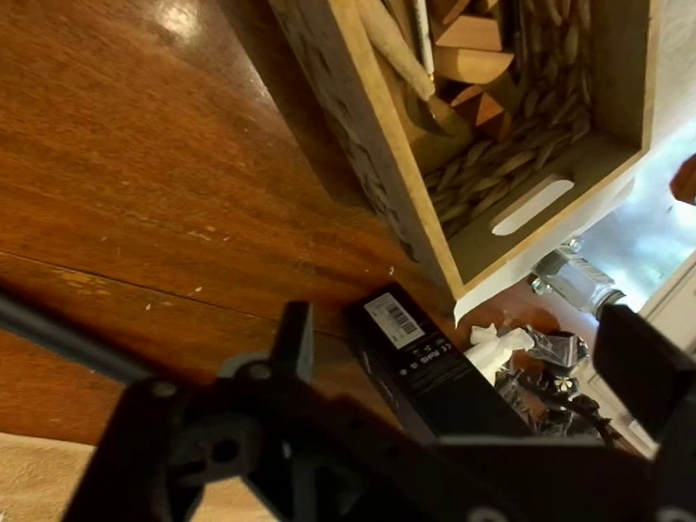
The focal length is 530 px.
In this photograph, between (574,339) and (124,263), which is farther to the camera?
(574,339)

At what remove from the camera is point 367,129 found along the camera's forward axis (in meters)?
0.293

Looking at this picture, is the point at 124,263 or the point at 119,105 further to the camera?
the point at 124,263

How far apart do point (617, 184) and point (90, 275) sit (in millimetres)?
482

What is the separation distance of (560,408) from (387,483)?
75.0 cm

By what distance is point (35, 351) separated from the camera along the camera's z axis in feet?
1.279

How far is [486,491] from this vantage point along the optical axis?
0.073 m

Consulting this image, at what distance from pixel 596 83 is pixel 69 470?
53.5 cm

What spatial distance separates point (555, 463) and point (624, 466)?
12mm

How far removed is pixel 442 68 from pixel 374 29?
66 mm

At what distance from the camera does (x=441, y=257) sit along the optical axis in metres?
0.355

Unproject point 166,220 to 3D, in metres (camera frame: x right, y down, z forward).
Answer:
(-0.129, -0.029, 0.380)

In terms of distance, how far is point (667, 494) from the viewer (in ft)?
0.239

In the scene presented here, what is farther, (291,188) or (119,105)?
(291,188)

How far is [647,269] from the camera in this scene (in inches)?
33.03

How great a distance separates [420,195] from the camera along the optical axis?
1.031 ft

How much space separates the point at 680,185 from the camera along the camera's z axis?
72.4 centimetres

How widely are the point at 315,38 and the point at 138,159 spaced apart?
0.484 ft

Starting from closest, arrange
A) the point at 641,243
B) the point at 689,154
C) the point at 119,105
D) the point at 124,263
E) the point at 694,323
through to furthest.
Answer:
1. the point at 119,105
2. the point at 124,263
3. the point at 689,154
4. the point at 641,243
5. the point at 694,323

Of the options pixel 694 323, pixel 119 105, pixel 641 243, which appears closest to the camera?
pixel 119 105

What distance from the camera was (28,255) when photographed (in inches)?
13.65

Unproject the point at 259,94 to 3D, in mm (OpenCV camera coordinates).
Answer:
(-59, -112, 360)

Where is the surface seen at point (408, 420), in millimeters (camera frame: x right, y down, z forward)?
(54, 143, 475)
